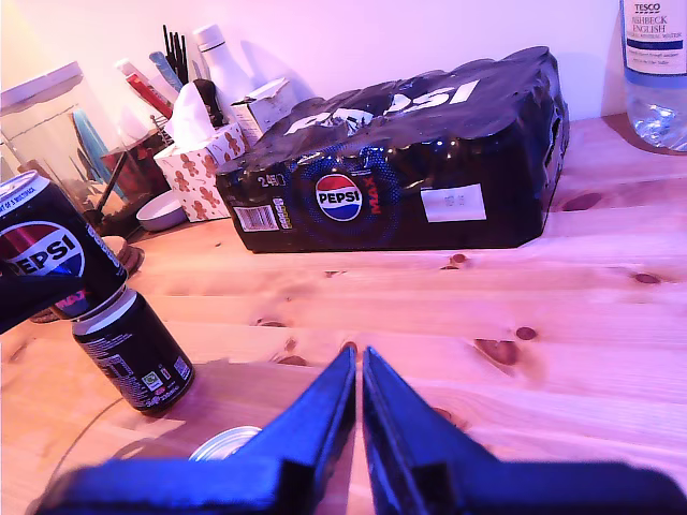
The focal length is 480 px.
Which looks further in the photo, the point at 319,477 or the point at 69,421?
the point at 69,421

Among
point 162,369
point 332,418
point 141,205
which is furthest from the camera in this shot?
point 141,205

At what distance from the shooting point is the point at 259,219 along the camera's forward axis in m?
0.620

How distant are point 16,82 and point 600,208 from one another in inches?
49.20

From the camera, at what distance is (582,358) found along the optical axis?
349 mm

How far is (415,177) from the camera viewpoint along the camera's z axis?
483mm

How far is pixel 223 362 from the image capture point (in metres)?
0.490

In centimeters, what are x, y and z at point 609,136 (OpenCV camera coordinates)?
(31.7, -15.2, 60.1)

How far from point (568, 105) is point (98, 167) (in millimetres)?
861

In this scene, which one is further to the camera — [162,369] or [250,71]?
[250,71]

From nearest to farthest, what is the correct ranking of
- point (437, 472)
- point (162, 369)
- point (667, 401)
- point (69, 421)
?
point (437, 472) → point (667, 401) → point (162, 369) → point (69, 421)

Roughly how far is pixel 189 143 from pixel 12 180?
0.408m

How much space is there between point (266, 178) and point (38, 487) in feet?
1.239

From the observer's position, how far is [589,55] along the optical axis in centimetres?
61.4

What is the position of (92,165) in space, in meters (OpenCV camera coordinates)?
(-0.517, -0.190, 0.979)

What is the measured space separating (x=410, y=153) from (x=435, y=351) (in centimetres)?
19.4

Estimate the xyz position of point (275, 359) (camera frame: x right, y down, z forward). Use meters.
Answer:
(-0.073, 0.096, 0.466)

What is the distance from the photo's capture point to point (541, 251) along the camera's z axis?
46.1 centimetres

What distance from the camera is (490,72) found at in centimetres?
57.0

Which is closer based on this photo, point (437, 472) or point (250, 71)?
point (437, 472)

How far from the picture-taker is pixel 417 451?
8.0cm

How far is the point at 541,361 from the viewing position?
1.179ft

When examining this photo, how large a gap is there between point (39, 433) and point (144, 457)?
6.37 inches
